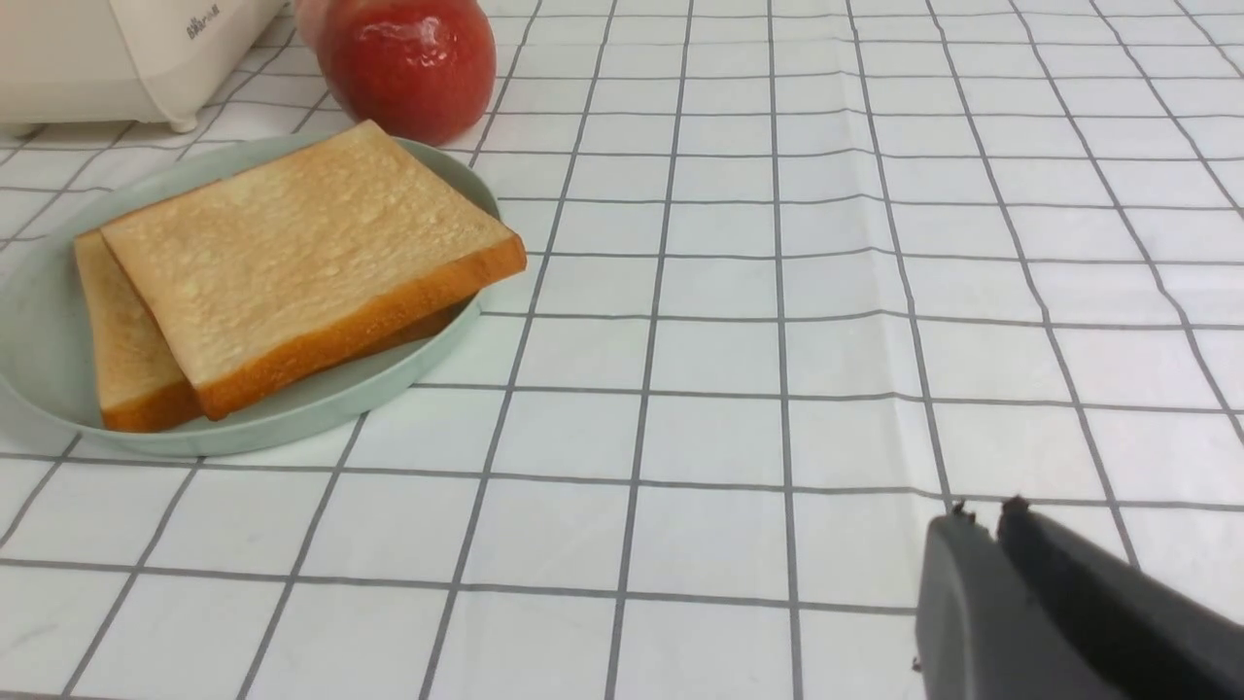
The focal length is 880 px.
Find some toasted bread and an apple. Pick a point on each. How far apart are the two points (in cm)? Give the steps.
Toasted bread: at (291, 252), depth ≈ 31.1 cm
Apple: at (408, 63), depth ≈ 38.7 cm
Difference across the image ≈ 9.5 cm
Depth difference = 38.7 − 31.1 = 7.6 cm
Straight-line distance = √(difference across the image² + depth difference²) = √(9.5² + 7.6²) = 12.2 cm
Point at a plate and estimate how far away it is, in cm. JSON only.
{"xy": [40, 390], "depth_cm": 30.6}
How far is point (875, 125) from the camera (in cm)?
41.9
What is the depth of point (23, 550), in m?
0.27
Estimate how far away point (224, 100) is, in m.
0.47
